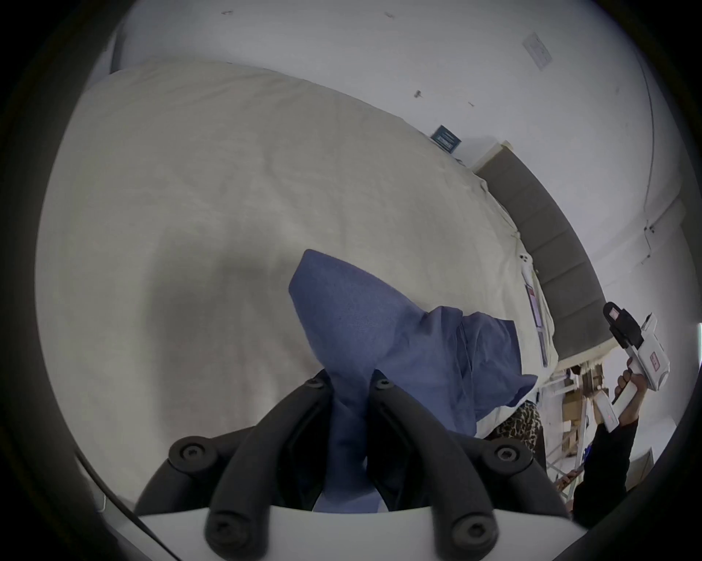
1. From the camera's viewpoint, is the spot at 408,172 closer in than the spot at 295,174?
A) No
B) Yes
A
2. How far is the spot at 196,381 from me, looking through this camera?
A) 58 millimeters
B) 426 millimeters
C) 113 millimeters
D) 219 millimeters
C
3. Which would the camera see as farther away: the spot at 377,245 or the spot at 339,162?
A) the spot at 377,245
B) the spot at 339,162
B
